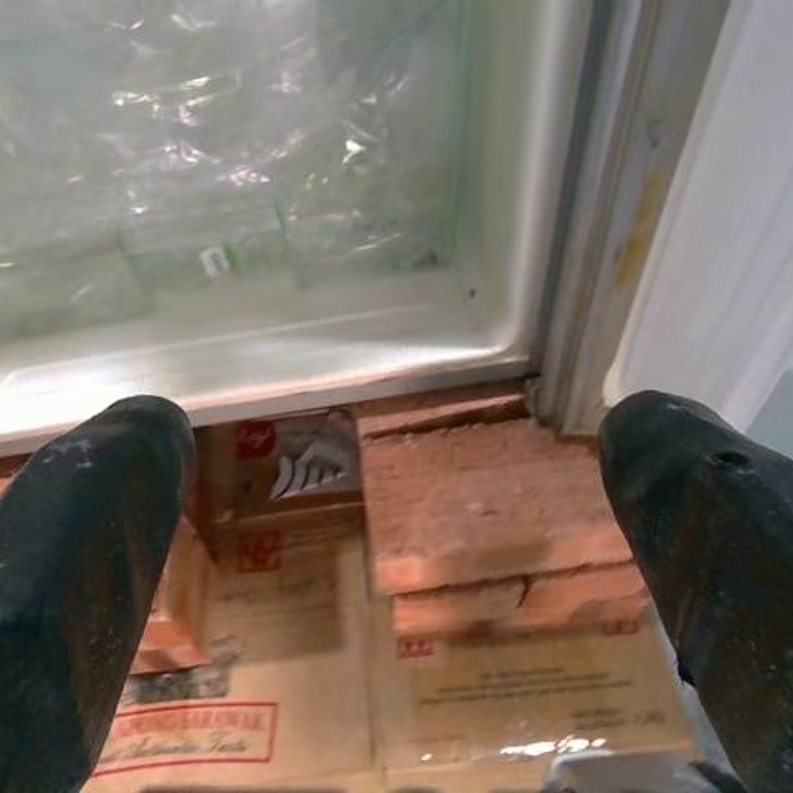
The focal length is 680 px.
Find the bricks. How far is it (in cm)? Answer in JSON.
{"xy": [488, 494], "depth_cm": 42.4}
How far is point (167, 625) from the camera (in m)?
0.493
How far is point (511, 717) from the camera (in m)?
0.524
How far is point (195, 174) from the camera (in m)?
0.418
